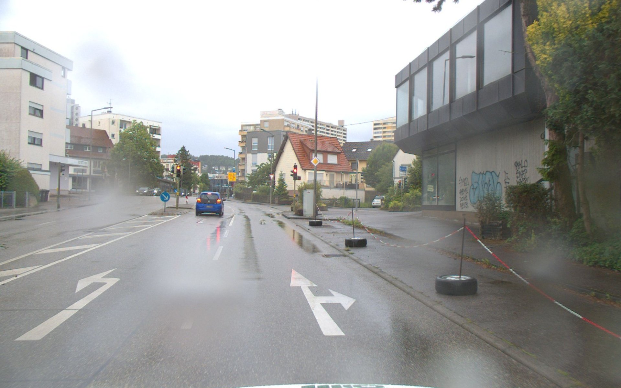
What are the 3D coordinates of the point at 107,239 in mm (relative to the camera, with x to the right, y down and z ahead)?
(-6120, 1371, 15396)

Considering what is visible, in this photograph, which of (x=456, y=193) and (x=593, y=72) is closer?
(x=593, y=72)

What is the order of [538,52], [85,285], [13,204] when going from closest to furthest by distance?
1. [85,285]
2. [538,52]
3. [13,204]

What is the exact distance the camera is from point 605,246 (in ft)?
34.2

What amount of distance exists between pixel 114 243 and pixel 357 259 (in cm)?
679

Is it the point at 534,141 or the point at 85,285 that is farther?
the point at 534,141

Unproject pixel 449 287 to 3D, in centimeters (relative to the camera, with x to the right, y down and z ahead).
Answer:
(197, 136, 766)

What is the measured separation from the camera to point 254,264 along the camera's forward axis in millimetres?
10937

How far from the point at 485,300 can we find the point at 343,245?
7802 mm

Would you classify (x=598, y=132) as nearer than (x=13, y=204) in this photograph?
Yes

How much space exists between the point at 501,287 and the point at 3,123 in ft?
177

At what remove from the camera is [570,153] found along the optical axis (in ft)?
40.1

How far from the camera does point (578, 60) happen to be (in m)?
8.83

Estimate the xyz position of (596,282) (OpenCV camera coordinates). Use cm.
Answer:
(440, 136, 817)

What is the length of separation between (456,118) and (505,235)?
610 cm

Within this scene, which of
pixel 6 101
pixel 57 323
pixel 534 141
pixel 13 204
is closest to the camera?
pixel 57 323

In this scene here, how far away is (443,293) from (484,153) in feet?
46.1

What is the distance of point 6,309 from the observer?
255 inches

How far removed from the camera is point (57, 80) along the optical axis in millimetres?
58667

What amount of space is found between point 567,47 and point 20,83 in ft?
174

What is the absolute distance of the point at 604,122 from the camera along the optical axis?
8238 millimetres

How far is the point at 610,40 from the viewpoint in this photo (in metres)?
8.09

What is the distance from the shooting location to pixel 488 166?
792 inches
